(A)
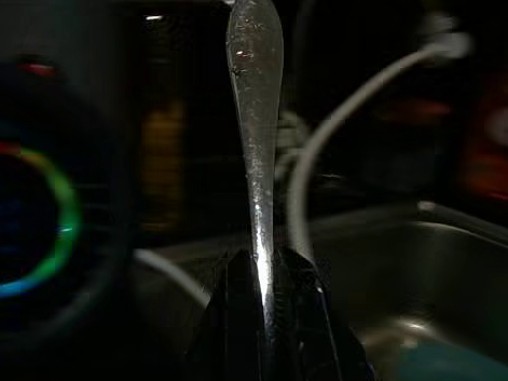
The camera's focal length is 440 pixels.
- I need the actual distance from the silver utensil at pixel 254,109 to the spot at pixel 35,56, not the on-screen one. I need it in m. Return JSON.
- {"result_m": 0.307}
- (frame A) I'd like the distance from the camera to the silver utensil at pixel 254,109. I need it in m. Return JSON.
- {"result_m": 0.115}
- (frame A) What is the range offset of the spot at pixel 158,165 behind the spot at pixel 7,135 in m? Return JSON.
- {"result_m": 0.241}
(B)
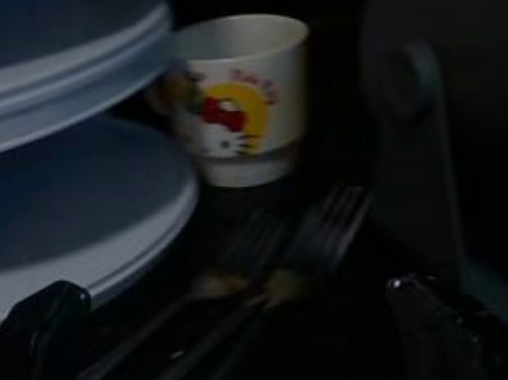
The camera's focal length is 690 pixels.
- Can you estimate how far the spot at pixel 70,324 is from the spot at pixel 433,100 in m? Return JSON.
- {"result_m": 0.201}
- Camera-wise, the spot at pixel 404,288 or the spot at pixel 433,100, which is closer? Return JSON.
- {"result": "spot at pixel 404,288"}
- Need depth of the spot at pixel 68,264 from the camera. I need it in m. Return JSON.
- {"result_m": 0.332}
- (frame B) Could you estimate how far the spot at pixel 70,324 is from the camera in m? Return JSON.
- {"result_m": 0.095}
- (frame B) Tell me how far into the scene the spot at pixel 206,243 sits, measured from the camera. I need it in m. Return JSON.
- {"result_m": 0.392}
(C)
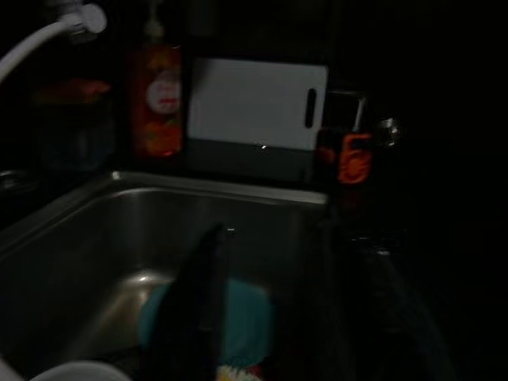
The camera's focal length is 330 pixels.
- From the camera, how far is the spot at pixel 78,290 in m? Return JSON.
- {"result_m": 0.452}
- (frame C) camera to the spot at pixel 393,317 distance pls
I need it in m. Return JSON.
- {"result_m": 0.066}
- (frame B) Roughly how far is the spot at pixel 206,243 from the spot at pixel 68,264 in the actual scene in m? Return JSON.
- {"result_m": 0.088}
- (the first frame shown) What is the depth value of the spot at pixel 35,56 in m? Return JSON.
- {"result_m": 0.350}
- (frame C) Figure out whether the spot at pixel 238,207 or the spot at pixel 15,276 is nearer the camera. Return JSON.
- {"result": "spot at pixel 15,276"}
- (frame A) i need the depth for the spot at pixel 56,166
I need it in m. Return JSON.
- {"result_m": 0.231}
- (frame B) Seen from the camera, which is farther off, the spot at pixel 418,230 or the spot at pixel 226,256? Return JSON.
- {"result": "spot at pixel 226,256"}
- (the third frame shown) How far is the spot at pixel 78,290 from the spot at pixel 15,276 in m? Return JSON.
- {"result_m": 0.105}
